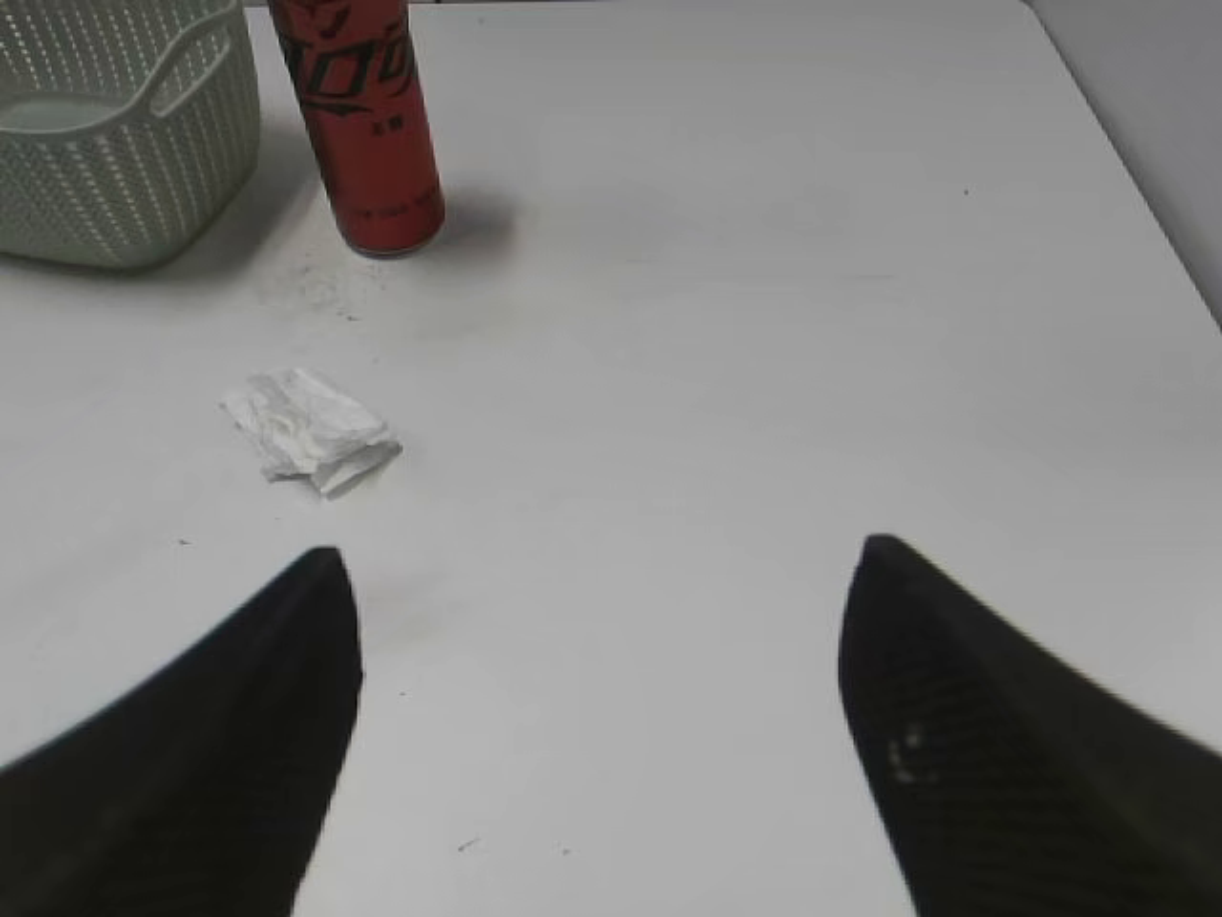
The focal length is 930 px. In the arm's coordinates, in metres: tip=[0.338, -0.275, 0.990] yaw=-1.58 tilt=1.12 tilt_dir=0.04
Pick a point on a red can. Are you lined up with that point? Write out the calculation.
Red can: at (359, 119)
Going straight down, the gripper lands: below the picture
Gap right in the picture ~ -0.110 m
Gap up in the picture ~ 0.299 m
Picture right, in the arm's axes = (cos(yaw), sin(yaw)) = (cos(-1.58), sin(-1.58)) = (-0.009, -1.000)
Picture up, in the arm's axes = (-sin(yaw), cos(yaw)) = (1.000, -0.009)
Move = gap right * picture right + gap up * picture up = -0.110 * (-0.009, -1.000) + 0.299 * (1.000, -0.009) = (0.300, 0.107) m
New position = tip + move = (0.338, -0.275) + (0.300, 0.107) = (0.638, -0.168) m
Distance to move = sqrt(0.300**2 + 0.107**2) = 0.319 m
Lined up (within 0.02 m)? 0.319 >= 0.02, so no
